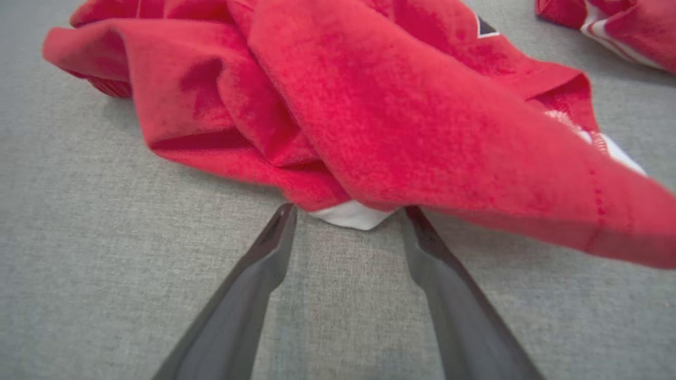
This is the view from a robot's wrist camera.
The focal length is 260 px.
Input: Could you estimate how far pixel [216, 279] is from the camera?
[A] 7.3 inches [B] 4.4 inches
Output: B
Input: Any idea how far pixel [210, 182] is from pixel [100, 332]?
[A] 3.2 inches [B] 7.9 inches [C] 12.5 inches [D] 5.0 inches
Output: A
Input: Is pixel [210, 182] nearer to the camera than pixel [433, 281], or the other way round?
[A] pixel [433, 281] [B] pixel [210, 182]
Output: A
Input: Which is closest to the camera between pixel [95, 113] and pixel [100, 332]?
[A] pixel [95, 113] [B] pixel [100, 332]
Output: B
